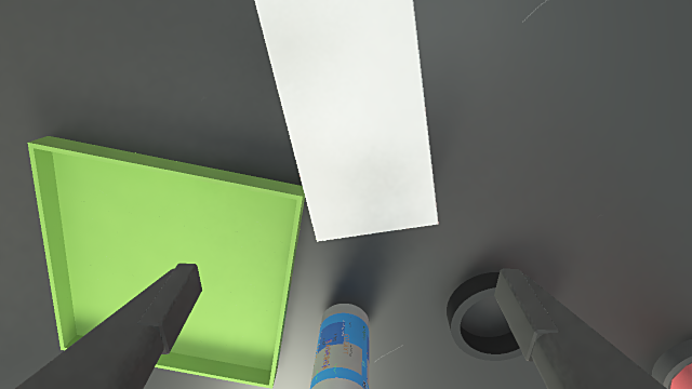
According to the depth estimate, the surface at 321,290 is 0.397 metres from the camera.
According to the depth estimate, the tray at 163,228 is 0.374 metres from the camera.
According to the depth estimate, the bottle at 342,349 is 0.343 metres from the camera.
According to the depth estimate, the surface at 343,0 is 0.243 metres from the camera.
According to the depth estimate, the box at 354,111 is 0.271 metres from the camera.
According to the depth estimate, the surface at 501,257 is 0.369 metres from the camera.
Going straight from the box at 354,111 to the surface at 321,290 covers 0.207 metres.
